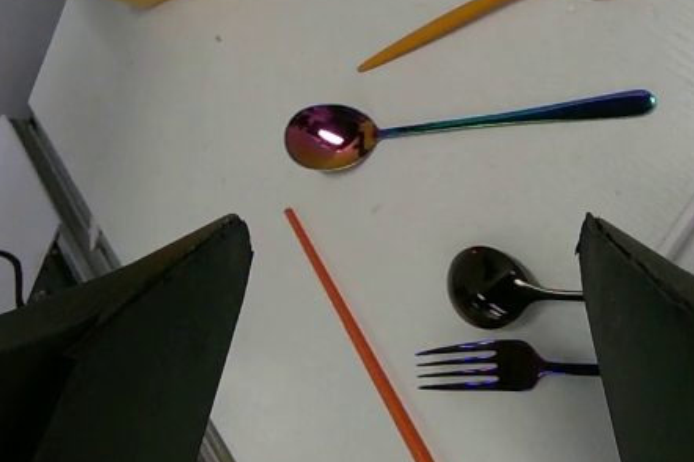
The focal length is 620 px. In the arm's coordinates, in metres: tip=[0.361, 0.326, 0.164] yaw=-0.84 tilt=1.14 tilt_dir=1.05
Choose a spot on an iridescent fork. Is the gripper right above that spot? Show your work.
Iridescent fork: pixel (504, 365)
Where the gripper would land: (618, 243)
Offset right in the image: about -0.058 m
Offset up in the image: about -0.057 m
Image right, in the arm's axes = (cos(yaw), sin(yaw)) = (cos(-0.84), sin(-0.84)) = (0.667, -0.745)
Image up, in the arm's axes = (-sin(yaw), cos(yaw)) = (0.745, 0.667)
Move = offset right * image right + offset up * image up = -0.058 * (0.667, -0.745) + (-0.057) * (0.745, 0.667) = (-0.081, 0.005) m
Target = tip + move = (0.361, 0.326) + (-0.081, 0.005) = (0.280, 0.331) m
Distance to move = sqrt((-0.081)^2 + 0.005^2) = 0.081 m
Lined up (within 0.02 m)? 0.081 >= 0.02, so no
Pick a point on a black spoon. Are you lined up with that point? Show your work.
Black spoon: pixel (490, 286)
Where the gripper would land: (618, 243)
Offset right in the image: about -0.061 m
Offset up in the image: about -0.020 m
Image right, in the arm's axes = (cos(yaw), sin(yaw)) = (cos(-0.84), sin(-0.84)) = (0.667, -0.745)
Image up, in the arm's axes = (-sin(yaw), cos(yaw)) = (0.745, 0.667)
Move = offset right * image right + offset up * image up = -0.061 * (0.667, -0.745) + (-0.020) * (0.745, 0.667) = (-0.056, 0.032) m
Target = tip + move = (0.361, 0.326) + (-0.056, 0.032) = (0.305, 0.358) m
Distance to move = sqrt((-0.056)^2 + 0.032^2) = 0.064 m
Lined up (within 0.02 m)? 0.064 >= 0.02, so no
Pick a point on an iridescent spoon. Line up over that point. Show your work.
Iridescent spoon: pixel (330, 137)
Where the gripper would land: (618, 243)
Offset right in the image: about -0.154 m
Offset up in the image: about 0.060 m
Image right, in the arm's axes = (cos(yaw), sin(yaw)) = (cos(-0.84), sin(-0.84)) = (0.667, -0.745)
Image up, in the arm's axes = (-sin(yaw), cos(yaw)) = (0.745, 0.667)
Move = offset right * image right + offset up * image up = -0.154 * (0.667, -0.745) + 0.060 * (0.745, 0.667) = (-0.058, 0.155) m
Target = tip + move = (0.361, 0.326) + (-0.058, 0.155) = (0.303, 0.481) m
Distance to move = sqrt((-0.058)^2 + 0.155^2) = 0.165 m
Already lined up (within 0.02 m)? 0.165 >= 0.02, so no
